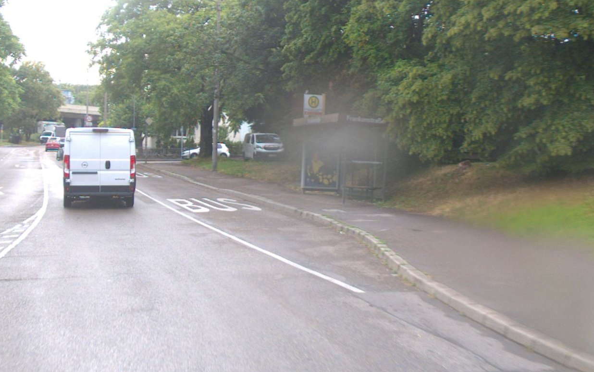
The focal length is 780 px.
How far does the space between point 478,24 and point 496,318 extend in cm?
1151

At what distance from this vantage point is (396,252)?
12.2 m

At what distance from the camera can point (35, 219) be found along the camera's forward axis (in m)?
18.9

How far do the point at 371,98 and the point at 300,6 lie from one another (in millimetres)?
5498

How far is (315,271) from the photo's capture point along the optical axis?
35.9 ft

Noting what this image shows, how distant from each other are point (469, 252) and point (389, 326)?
5.26m

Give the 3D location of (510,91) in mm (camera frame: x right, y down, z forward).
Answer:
(5153, -2189, 18877)

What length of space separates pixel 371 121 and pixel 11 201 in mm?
11391

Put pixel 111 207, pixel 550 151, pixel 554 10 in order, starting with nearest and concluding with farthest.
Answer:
pixel 554 10, pixel 550 151, pixel 111 207

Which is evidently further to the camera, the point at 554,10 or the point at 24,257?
the point at 554,10

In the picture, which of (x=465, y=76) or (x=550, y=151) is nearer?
(x=550, y=151)

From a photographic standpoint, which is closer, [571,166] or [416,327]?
[416,327]

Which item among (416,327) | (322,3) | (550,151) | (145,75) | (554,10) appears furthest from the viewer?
(145,75)

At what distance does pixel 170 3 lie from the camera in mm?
53869

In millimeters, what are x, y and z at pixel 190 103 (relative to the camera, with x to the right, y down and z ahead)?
(-6827, -5022, 49527)

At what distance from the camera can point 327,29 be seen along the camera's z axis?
2795 cm

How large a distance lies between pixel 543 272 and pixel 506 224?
20.2 feet

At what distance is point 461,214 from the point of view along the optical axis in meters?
18.7

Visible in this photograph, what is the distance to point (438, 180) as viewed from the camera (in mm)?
23571

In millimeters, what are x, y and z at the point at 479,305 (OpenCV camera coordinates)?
(1850, 1152, 7960)

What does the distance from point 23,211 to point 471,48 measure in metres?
12.6

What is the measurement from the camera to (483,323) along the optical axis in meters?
7.64

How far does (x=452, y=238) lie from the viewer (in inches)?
561
